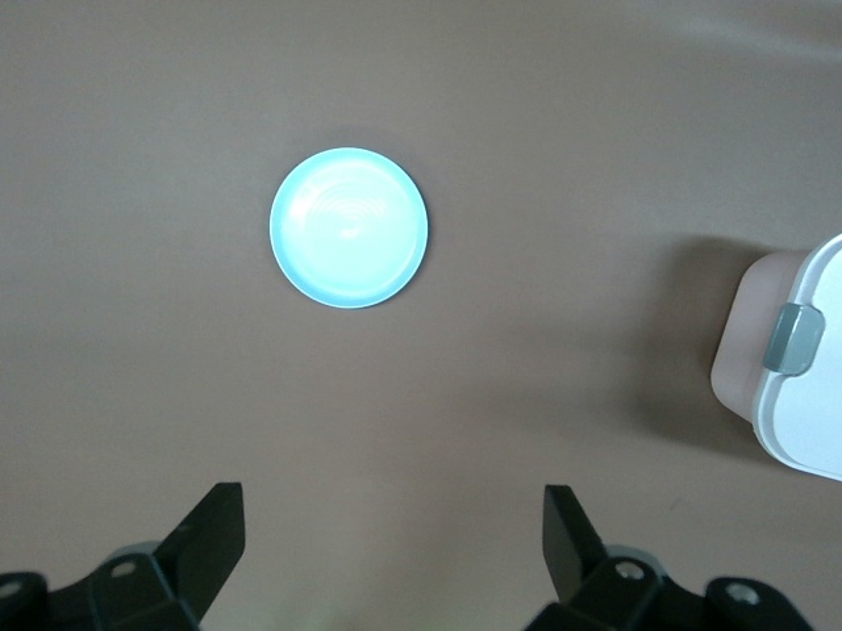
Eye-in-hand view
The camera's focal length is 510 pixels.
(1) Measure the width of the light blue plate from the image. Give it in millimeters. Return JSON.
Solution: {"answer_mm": 184}
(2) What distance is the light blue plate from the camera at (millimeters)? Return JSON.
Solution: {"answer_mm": 603}
